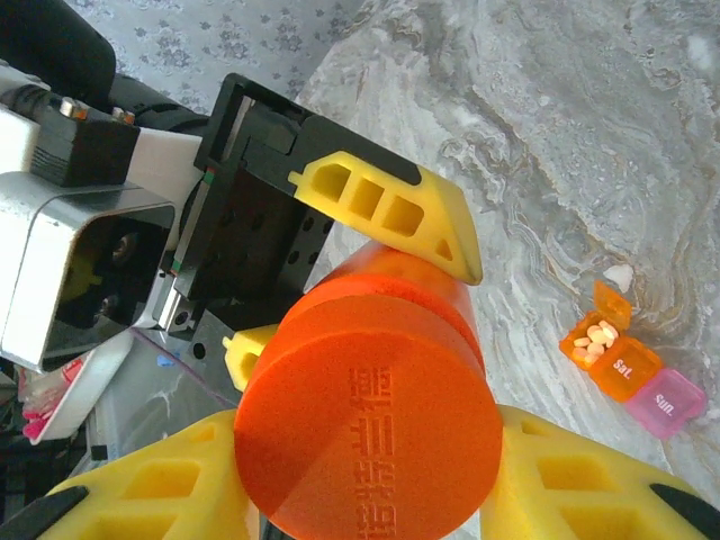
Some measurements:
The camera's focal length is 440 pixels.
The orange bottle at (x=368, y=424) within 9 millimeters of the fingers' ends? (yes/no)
no
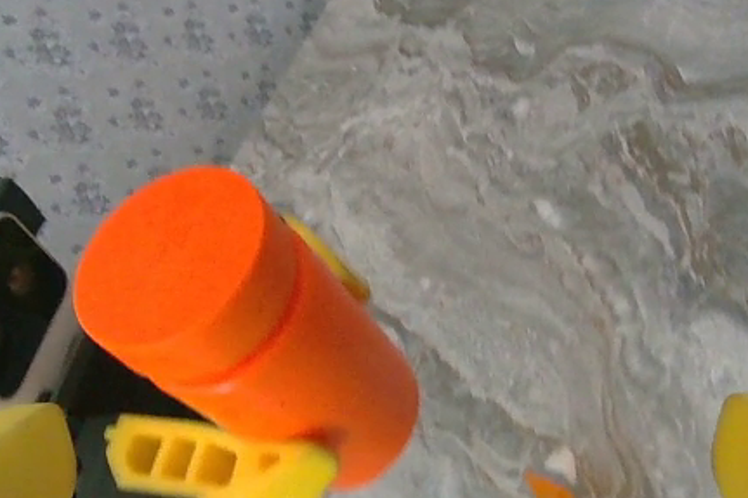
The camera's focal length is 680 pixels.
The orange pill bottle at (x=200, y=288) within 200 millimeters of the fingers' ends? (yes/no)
yes
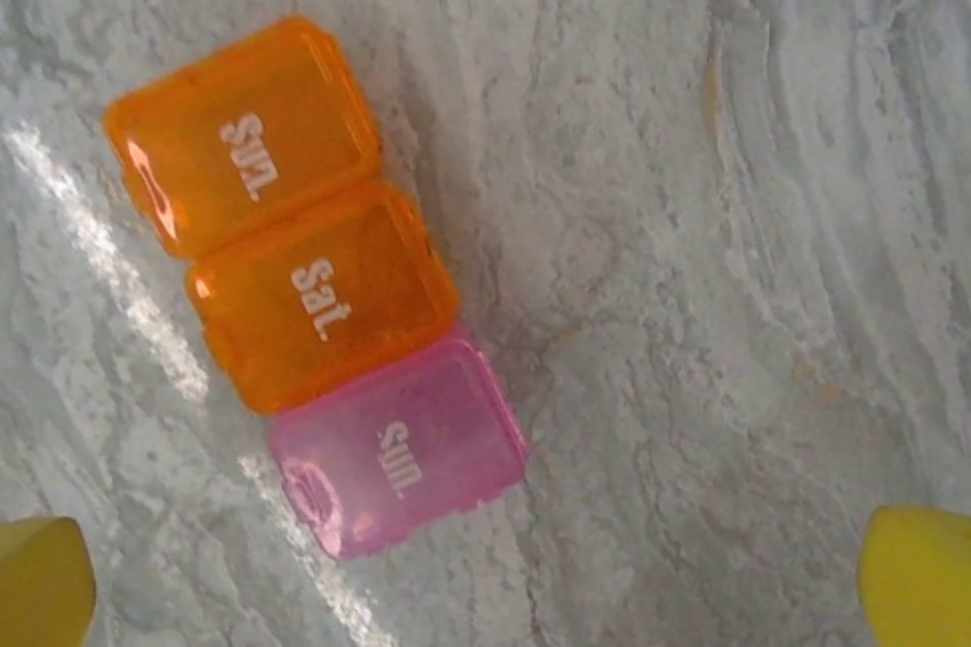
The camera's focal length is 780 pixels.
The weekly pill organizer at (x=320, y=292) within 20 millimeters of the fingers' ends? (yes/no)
no
